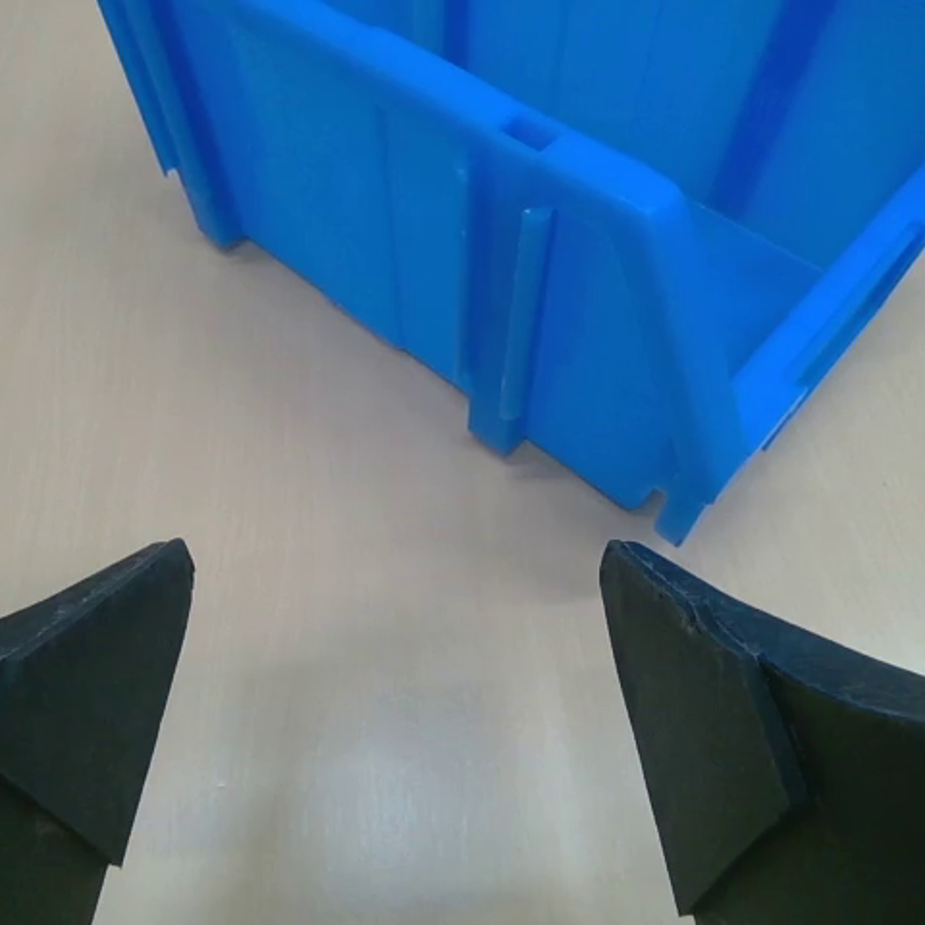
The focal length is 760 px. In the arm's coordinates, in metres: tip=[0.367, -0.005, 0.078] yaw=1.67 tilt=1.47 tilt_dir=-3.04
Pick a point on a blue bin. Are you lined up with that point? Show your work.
Blue bin: pixel (633, 216)
Spot straight below the gripper: (414, 666)
Error right in the image: about 0.044 m
Error up in the image: about 0.042 m
Image right, in the arm's axes = (cos(yaw), sin(yaw)) = (cos(1.67), sin(1.67)) = (-0.099, 0.995)
Image up, in the arm's axes = (-sin(yaw), cos(yaw)) = (-0.995, -0.099)
Move = error right * image right + error up * image up = 0.044 * (-0.099, 0.995) + 0.042 * (-0.995, -0.099) = (-0.046, 0.040) m
Goal = tip + move = (0.367, -0.005) + (-0.046, 0.040) = (0.321, 0.035) m
Distance to move = sqrt((-0.046)^2 + 0.040^2) = 0.061 m
Lined up (within 0.02 m)? 0.061 >= 0.02, so no
